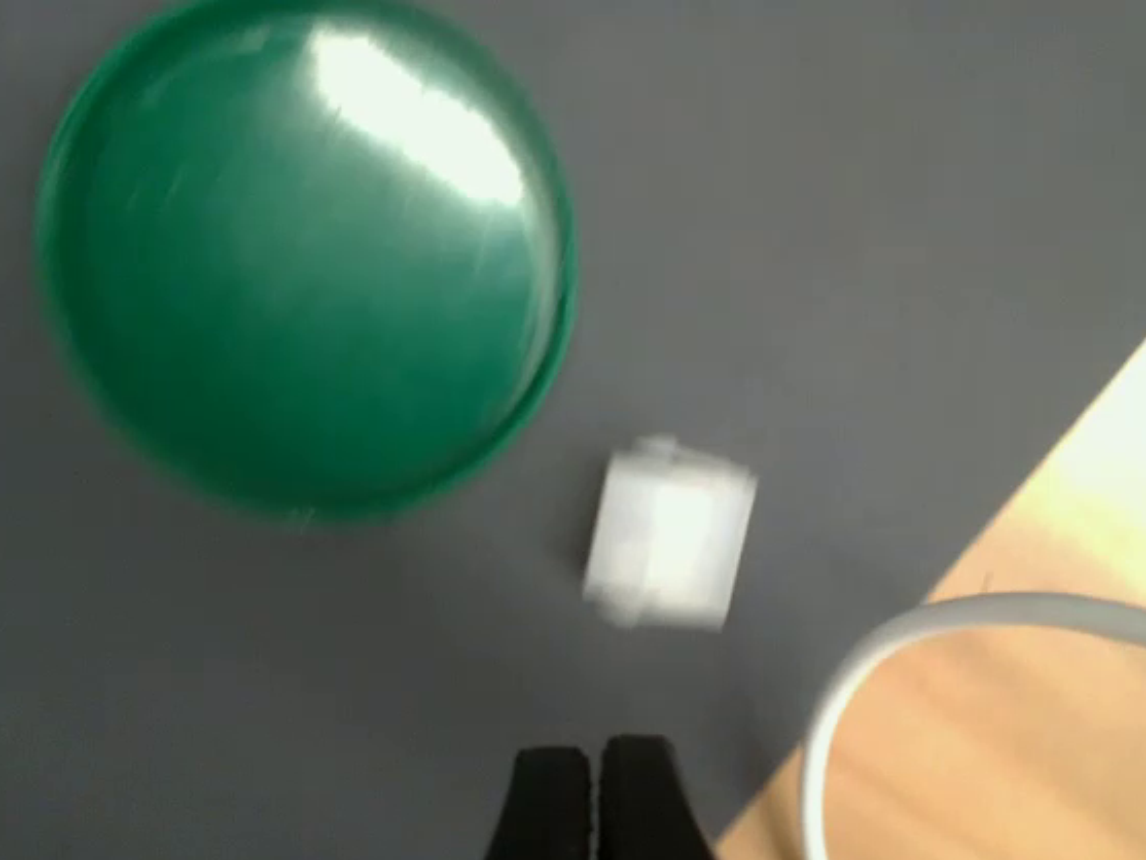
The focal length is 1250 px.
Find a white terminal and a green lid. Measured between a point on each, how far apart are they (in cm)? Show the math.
White terminal: at (671, 533), depth ≈ 20.6 cm
Green lid: at (303, 249), depth ≈ 21.1 cm
Difference across the image ≈ 7.8 cm
Depth difference = 21.1 - 20.6 = 0.5 cm
Straight-line distance = √(difference across the image² + depth difference²) = √(7.8² + 0.5²) = 7.8 cm
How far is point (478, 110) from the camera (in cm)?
20.8
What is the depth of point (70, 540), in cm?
22.4
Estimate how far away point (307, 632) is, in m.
0.224
